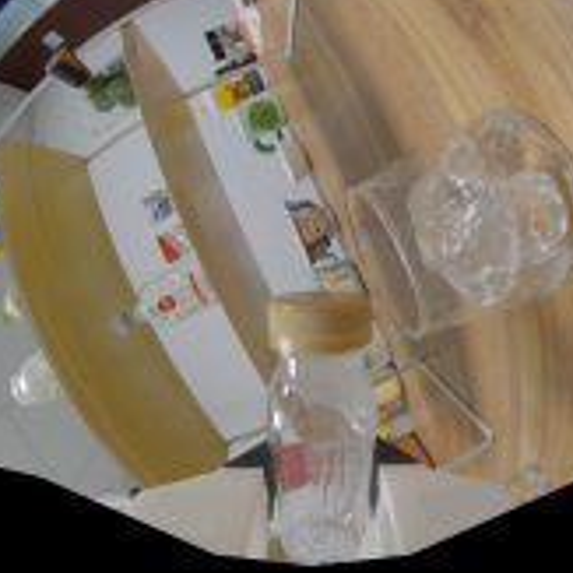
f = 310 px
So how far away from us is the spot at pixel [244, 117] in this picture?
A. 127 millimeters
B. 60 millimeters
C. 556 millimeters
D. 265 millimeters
C.

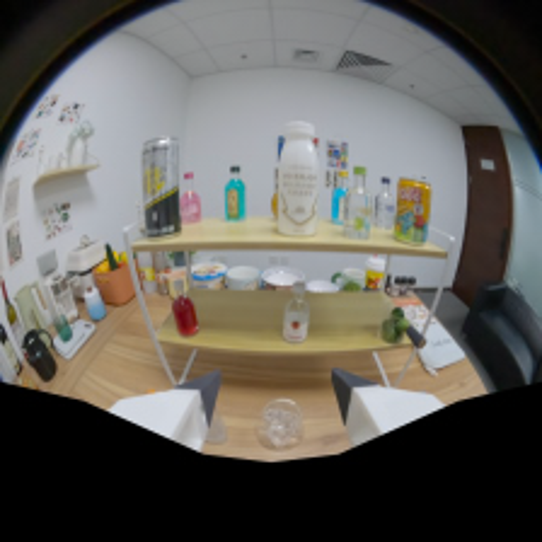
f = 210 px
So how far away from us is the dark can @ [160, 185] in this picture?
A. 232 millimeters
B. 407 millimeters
A.

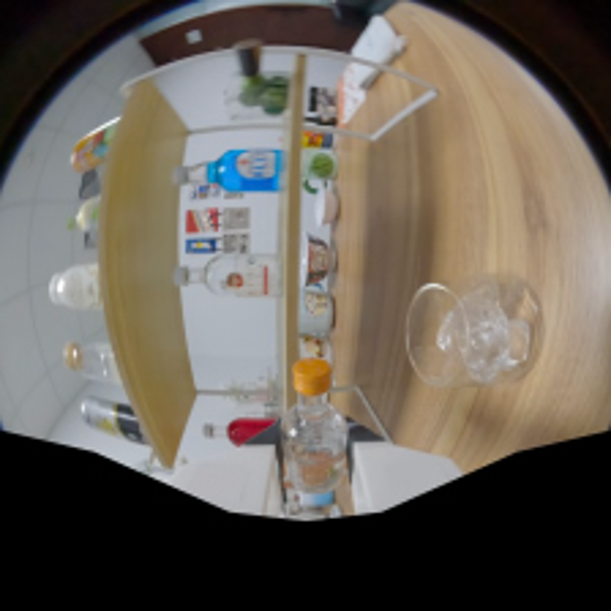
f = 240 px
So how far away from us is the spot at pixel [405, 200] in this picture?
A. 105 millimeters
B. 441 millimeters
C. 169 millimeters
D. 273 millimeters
D.

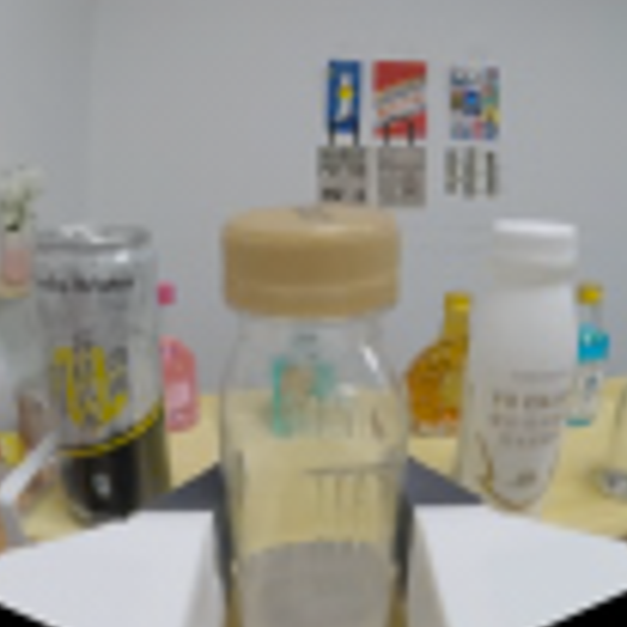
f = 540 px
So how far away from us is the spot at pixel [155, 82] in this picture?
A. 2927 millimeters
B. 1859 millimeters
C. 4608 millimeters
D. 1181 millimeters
B.

